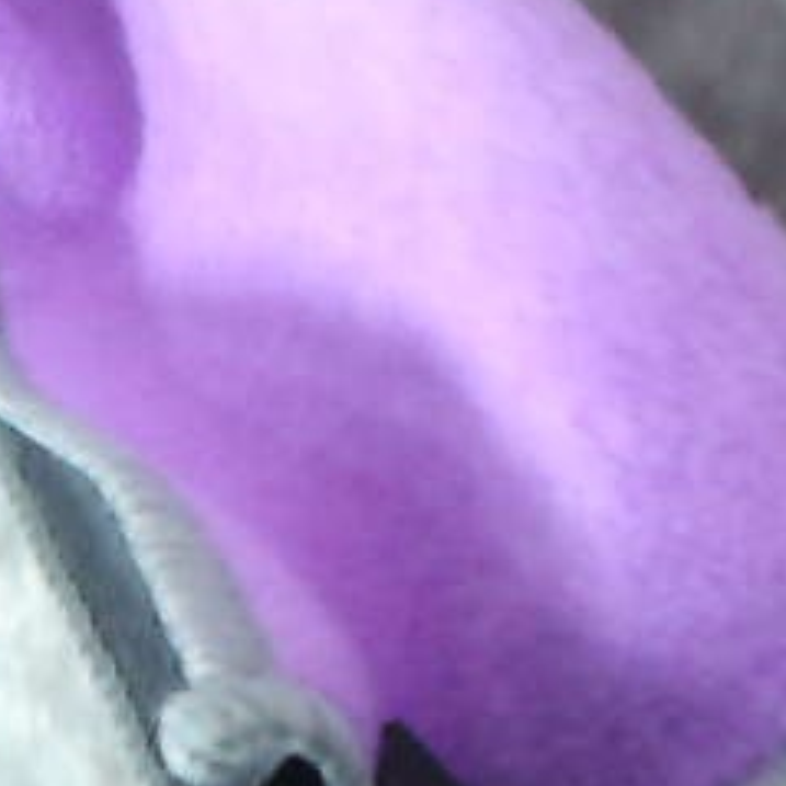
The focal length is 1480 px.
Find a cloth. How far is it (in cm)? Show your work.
Pixel: (481, 435)
Endpoints: (103, 493), (614, 43)
Apparent size = sqrt((614 - 103)**2 + (493 - 43)**2) = 681 px
Physical size ~ 6.8 cm
Depth = focal length * physical size / apparent size = 1480 * 6.8 / 681 = 14.8 cm
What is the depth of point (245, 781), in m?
0.115
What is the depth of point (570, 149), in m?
0.142
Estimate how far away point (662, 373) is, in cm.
13.0
